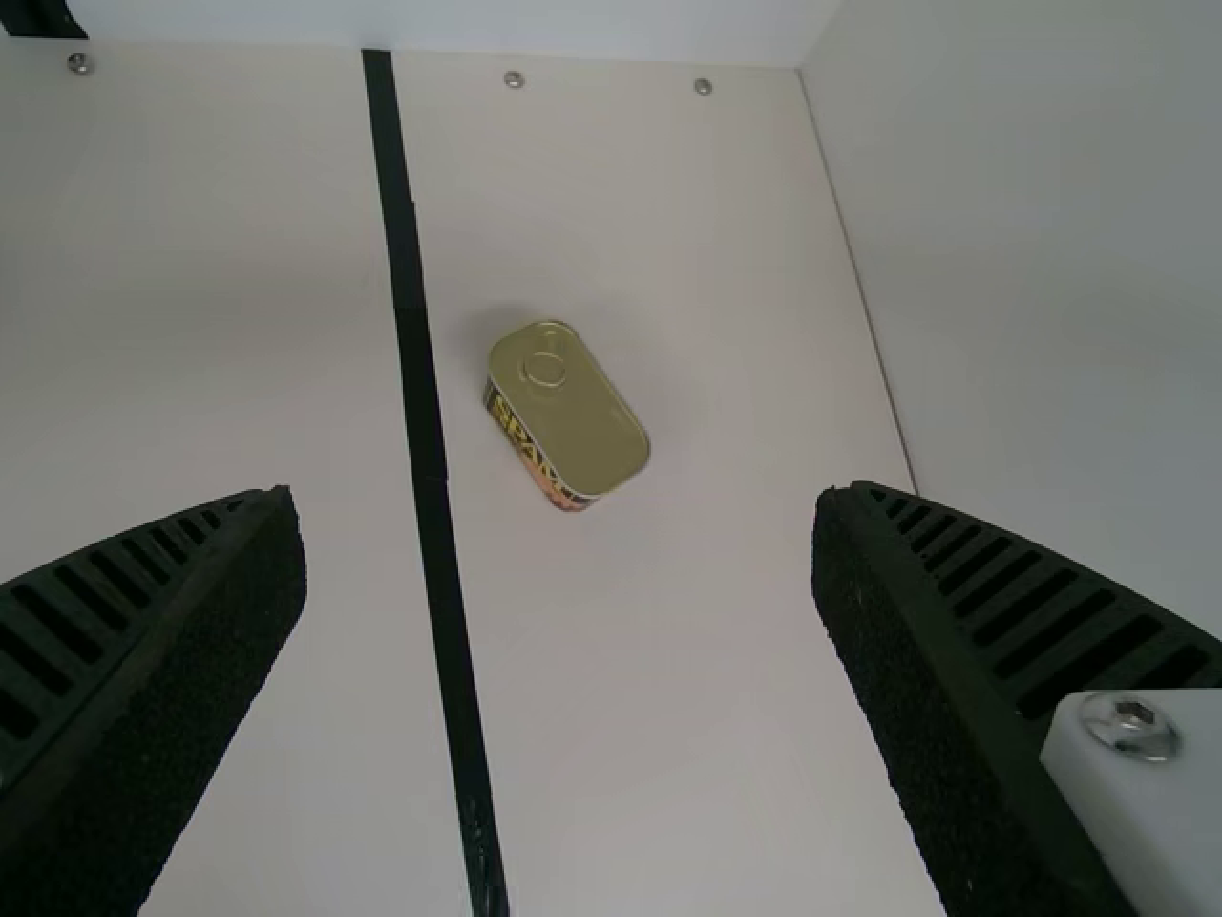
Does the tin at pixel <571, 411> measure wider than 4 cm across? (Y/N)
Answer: Y.
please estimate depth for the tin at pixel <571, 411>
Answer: Roughly 40 cm.
